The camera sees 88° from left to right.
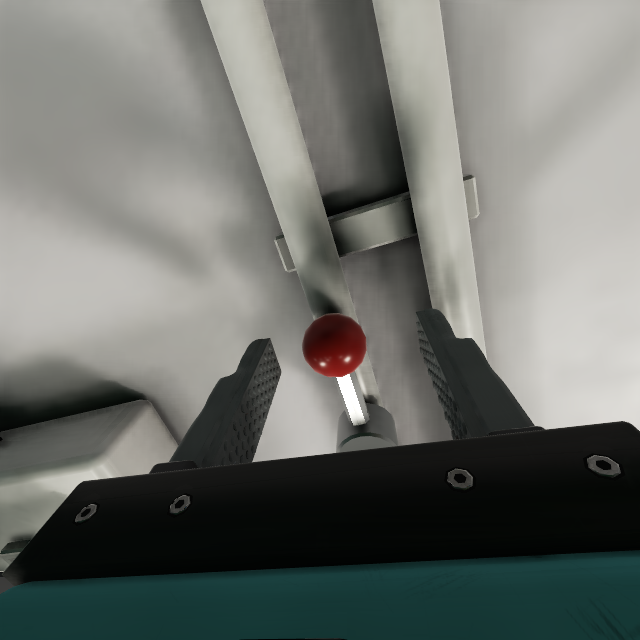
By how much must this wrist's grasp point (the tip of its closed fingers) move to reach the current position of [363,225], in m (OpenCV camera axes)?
(0.010, -0.057, 0.010)

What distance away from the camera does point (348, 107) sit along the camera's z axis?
0.508ft

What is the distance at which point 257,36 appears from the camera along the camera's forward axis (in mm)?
119

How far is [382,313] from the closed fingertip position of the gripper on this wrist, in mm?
55

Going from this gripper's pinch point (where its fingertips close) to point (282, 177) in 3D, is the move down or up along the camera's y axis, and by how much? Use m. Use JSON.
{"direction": "up", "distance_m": 0.070}

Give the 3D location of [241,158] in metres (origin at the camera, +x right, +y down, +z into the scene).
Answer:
(-0.040, -0.082, 0.168)

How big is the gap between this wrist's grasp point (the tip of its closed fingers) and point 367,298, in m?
0.051

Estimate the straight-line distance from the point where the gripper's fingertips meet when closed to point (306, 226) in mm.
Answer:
55

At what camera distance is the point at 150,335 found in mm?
218

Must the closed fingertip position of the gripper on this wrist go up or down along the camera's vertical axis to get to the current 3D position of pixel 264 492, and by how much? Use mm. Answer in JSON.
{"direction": "down", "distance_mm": 21}

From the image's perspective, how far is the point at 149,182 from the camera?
0.580 feet

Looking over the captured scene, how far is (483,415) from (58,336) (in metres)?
0.262

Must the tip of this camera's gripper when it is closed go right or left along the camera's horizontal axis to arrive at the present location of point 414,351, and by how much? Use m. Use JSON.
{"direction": "right", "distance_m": 0.048}

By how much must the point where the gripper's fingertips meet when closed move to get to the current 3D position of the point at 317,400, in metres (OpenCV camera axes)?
(-0.013, 0.045, 0.077)

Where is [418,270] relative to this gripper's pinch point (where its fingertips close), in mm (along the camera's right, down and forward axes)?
(44, -39, 33)

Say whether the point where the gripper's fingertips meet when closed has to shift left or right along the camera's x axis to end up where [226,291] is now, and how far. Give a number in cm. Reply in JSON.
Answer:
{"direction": "left", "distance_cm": 6.8}

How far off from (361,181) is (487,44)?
7.4cm

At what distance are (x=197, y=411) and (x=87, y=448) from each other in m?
0.068

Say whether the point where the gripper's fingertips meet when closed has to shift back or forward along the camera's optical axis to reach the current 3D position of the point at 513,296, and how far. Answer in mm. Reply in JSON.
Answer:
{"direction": "forward", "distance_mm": 35}

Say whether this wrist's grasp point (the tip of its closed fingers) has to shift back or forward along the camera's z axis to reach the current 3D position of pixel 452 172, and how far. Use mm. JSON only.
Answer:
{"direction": "back", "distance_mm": 20}
